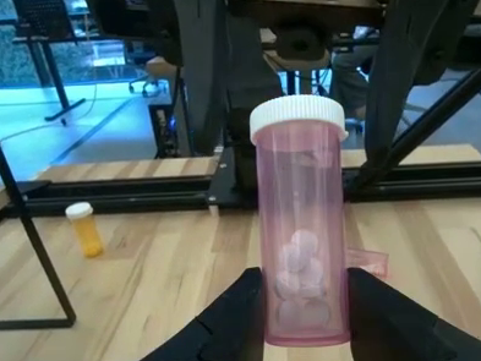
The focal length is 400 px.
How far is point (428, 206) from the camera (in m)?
0.516
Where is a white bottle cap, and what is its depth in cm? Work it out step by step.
Location: (299, 107)
Edges: (249, 120), (344, 117)
Apparent size = √((344 − 249)² + (120 − 117)²) = 95 px
Actual size ≈ 2.5 cm
Distance from the camera = focal length × actual size ÷ apparent size = 400 × 2.5 ÷ 95 = 10.5 cm
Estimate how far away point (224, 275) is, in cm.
42.1
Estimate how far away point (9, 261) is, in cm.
47.3
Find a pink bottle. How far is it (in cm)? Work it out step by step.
Location: (299, 133)
Edges: (295, 95), (314, 345)
Apparent size = √((314 − 295)² + (345 − 95)²) = 251 px
Actual size ≈ 6.1 cm
Distance from the camera = focal length × actual size ÷ apparent size = 400 × 6.1 ÷ 251 = 9.7 cm
